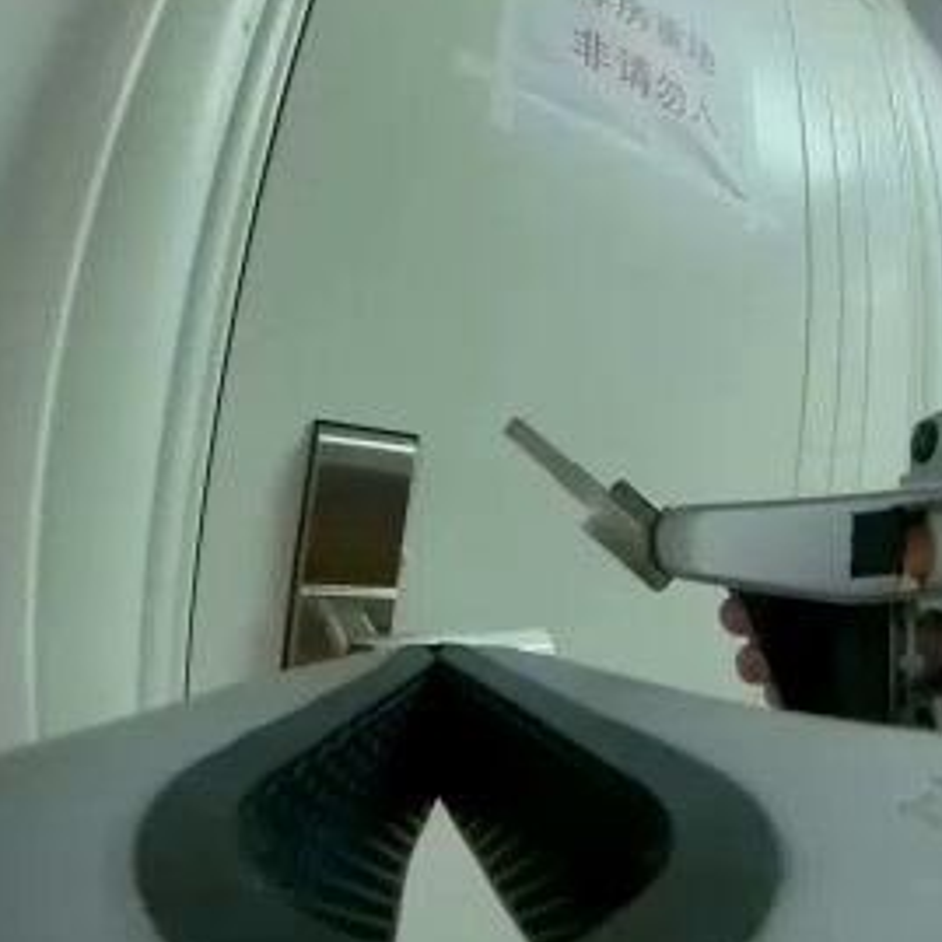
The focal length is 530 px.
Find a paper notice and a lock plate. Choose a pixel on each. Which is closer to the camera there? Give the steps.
Paper notice: at (625, 64), depth ≈ 42.8 cm
Lock plate: at (355, 541), depth ≈ 33.7 cm
Comparison: 33.7 < 42.8
Closer: lock plate
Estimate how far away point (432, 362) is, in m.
0.362
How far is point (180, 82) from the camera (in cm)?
28.1
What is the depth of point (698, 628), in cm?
46.6
